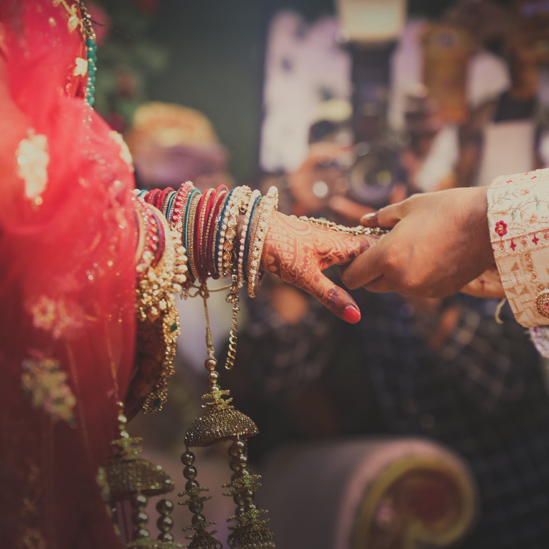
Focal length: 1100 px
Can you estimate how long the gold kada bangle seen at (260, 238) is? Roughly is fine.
Roughly 7 centimetres.
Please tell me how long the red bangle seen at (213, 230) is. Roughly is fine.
Roughly 6 centimetres.
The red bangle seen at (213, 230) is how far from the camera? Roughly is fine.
Roughly 69 centimetres.
